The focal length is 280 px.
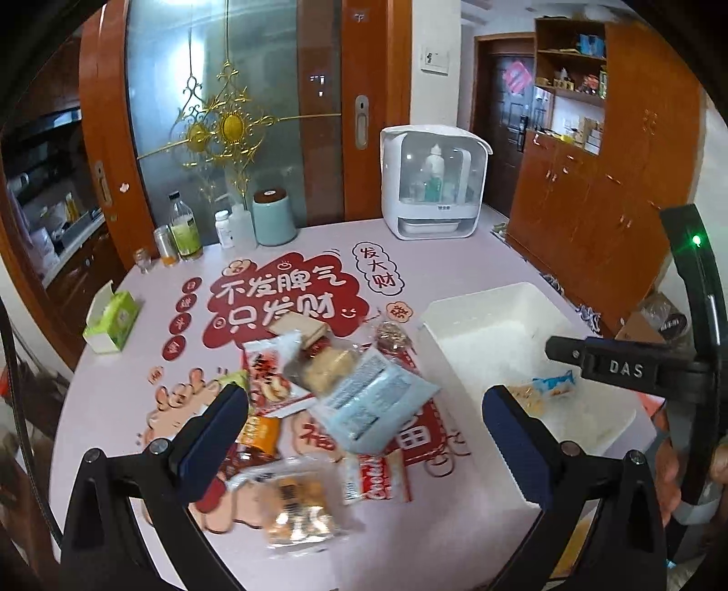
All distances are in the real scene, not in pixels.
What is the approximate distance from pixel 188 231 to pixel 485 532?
0.860m

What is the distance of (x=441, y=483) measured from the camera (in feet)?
0.940

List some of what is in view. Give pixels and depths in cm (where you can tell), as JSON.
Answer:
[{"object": "white bin", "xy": [482, 309], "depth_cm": 44.8}, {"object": "teal canister", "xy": [273, 218], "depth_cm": 65.5}, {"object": "green tissue box", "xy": [112, 323]}, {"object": "pale blue pouch", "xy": [378, 405], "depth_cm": 34.6}]

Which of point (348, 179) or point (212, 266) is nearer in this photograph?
point (212, 266)

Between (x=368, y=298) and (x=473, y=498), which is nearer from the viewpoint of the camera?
(x=473, y=498)

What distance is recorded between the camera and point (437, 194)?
0.663 meters

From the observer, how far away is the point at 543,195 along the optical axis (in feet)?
5.478

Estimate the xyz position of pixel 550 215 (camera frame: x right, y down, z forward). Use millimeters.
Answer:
(1414, -692, 1665)

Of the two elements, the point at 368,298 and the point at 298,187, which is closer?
the point at 368,298

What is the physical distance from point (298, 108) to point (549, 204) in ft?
6.262

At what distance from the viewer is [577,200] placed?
54.47 inches

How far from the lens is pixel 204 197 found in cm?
67.6

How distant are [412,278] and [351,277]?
131 mm

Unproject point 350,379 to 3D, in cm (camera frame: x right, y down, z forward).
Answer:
(-1.5, 9.5, 36.6)

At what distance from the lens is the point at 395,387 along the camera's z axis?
0.364m

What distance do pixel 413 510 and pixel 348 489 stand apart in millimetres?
82

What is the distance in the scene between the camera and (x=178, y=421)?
0.333 metres

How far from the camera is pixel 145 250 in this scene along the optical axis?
620 mm
